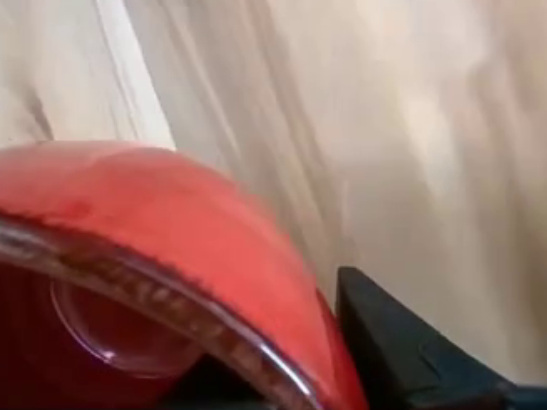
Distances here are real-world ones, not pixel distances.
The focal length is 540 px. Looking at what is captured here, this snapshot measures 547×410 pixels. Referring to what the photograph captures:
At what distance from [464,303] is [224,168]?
4.26 inches

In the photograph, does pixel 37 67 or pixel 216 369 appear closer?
pixel 216 369

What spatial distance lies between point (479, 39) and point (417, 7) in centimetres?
2.7

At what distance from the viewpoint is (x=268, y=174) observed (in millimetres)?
213

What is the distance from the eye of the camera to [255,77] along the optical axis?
8.34 inches

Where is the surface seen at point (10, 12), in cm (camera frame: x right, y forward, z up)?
(-10.4, 20.9, 7.6)

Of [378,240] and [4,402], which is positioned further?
[378,240]

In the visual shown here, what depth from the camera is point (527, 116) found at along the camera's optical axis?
0.214 metres

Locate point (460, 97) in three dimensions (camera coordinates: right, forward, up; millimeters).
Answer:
(73, 213, 42)

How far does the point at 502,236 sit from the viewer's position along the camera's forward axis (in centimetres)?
21.5

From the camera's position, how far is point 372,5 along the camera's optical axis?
21.2cm

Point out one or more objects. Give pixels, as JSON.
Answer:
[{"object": "smooth red mug", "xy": [32, 317]}]

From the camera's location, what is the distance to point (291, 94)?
212 mm

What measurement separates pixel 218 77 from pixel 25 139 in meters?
0.080

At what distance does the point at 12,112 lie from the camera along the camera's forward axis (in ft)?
0.690

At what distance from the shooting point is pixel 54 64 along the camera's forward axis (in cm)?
21.0

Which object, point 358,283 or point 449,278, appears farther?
point 449,278

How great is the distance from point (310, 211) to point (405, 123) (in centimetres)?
5.1
